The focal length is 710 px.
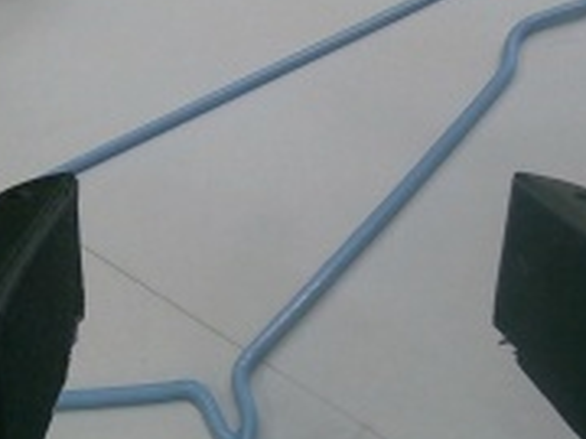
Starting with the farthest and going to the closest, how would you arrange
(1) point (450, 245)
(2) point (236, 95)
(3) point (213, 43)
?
(3) point (213, 43) > (2) point (236, 95) > (1) point (450, 245)

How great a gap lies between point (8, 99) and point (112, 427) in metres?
0.15

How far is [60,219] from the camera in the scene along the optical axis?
88mm

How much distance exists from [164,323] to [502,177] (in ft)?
0.34

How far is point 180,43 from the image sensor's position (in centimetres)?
27.3

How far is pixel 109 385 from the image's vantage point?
190mm

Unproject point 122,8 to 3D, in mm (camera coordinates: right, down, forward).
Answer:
(-74, -92, 297)

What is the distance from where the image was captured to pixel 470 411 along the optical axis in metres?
0.17

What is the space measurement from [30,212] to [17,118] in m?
0.20

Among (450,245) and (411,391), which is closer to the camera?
(411,391)

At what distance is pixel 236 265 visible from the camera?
20.5 centimetres

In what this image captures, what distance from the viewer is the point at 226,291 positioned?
0.20m

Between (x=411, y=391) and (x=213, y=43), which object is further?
(x=213, y=43)

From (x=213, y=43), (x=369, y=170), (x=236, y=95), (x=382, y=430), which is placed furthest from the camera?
(x=213, y=43)

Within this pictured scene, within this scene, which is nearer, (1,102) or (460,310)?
(460,310)

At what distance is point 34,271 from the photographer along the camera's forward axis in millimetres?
78

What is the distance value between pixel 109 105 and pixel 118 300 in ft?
0.29

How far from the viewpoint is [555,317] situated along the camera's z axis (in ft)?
0.30

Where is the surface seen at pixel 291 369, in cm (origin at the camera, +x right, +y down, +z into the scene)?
(-0.1, 3.8, 18.3)

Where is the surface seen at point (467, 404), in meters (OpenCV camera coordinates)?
(0.039, 0.042, 0.169)

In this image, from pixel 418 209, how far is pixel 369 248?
1.8 centimetres

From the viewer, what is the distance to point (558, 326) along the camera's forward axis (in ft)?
0.30

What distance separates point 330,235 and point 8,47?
18.2 centimetres
